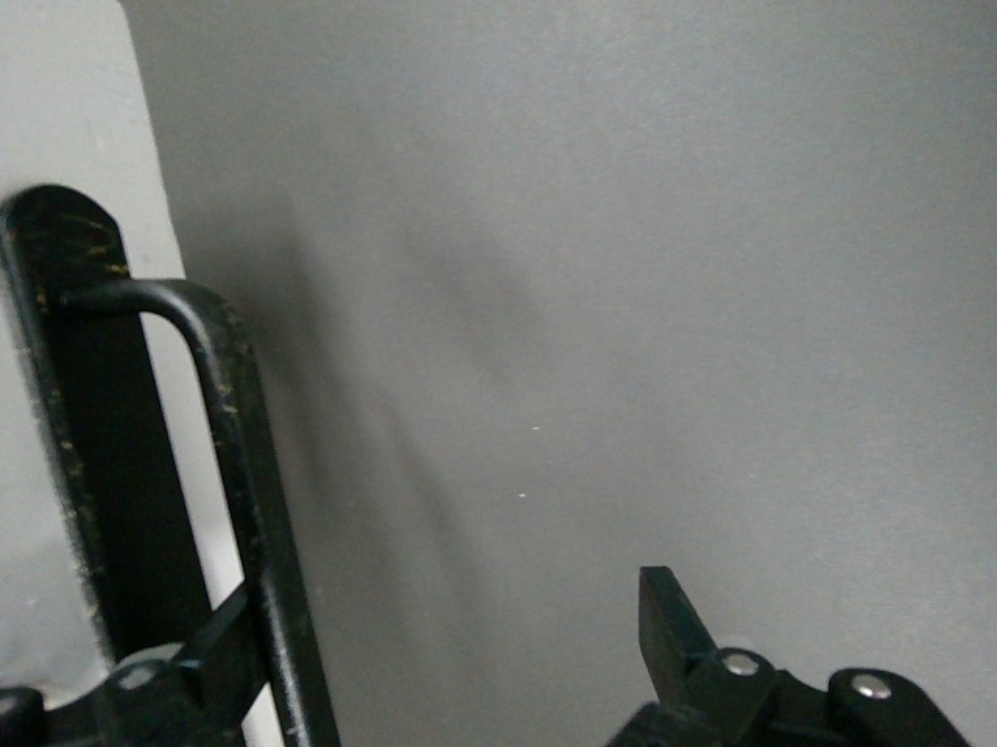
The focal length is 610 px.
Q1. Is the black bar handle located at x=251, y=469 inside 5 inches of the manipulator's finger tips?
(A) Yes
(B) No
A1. (A) Yes

